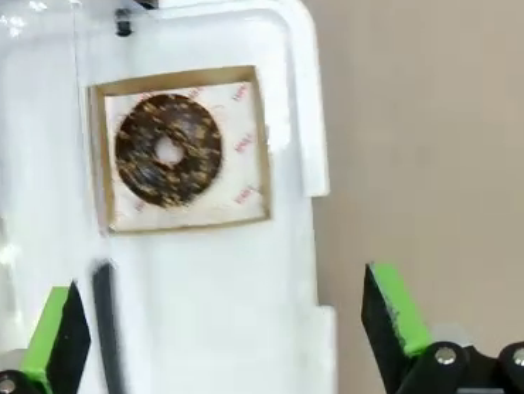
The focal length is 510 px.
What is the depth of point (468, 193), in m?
0.430
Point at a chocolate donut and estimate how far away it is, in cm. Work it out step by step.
Location: (172, 115)
Edge pixels: (133, 190), (204, 109)
Size in the image = sqrt((204 - 133)**2 + (190 - 109)**2) = 108 px
Physical size ~ 9.0 cm
Distance from the camera = focal length * physical size / size in the image = 510 * 9.0 / 108 = 42.5 cm
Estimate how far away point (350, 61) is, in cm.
43.8
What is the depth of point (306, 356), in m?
0.425
